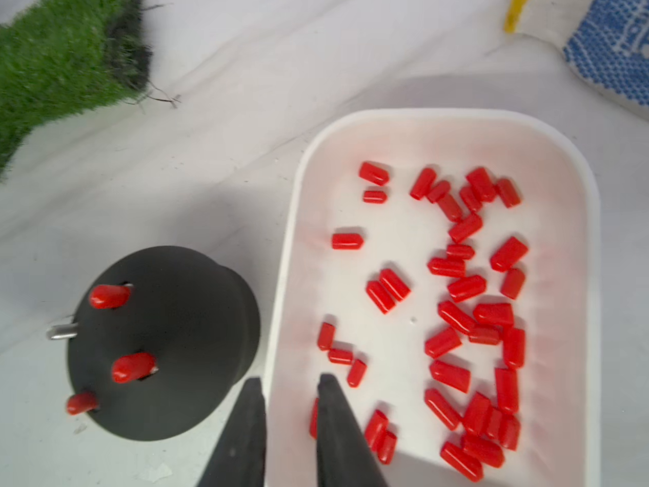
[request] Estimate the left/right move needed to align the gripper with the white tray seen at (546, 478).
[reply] 0.138 metres right
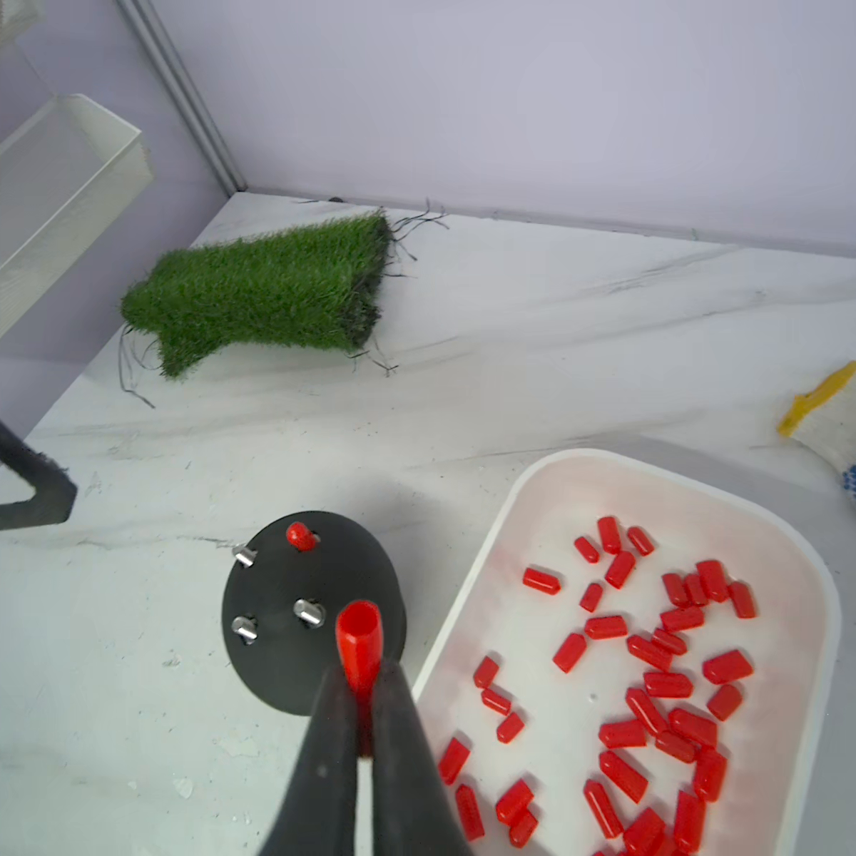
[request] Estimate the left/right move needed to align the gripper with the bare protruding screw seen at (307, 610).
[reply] 0.030 metres left
